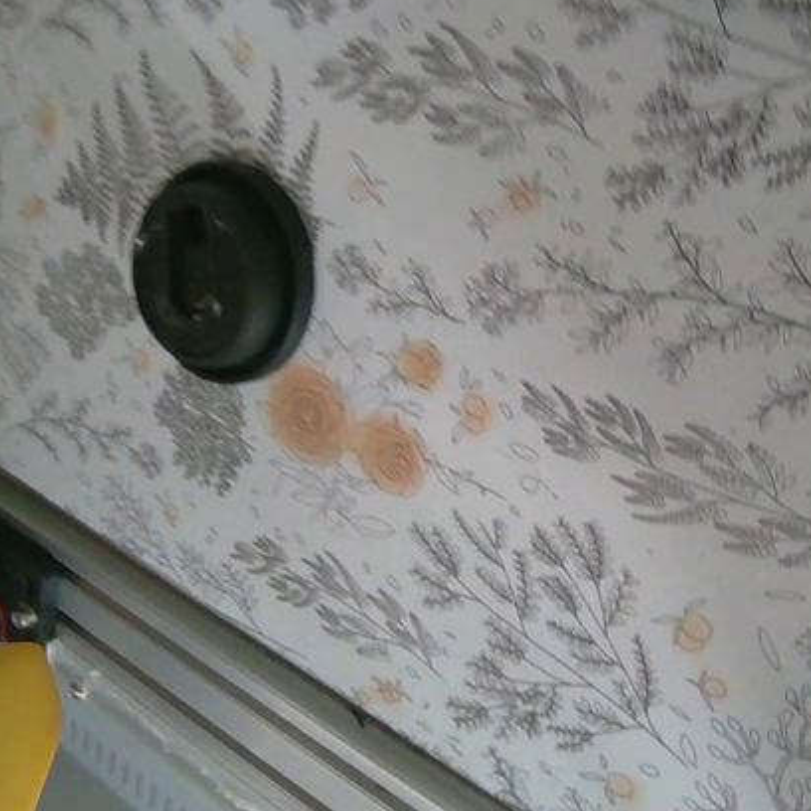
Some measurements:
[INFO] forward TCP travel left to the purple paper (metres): no purple paper visible
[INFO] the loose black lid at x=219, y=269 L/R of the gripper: left
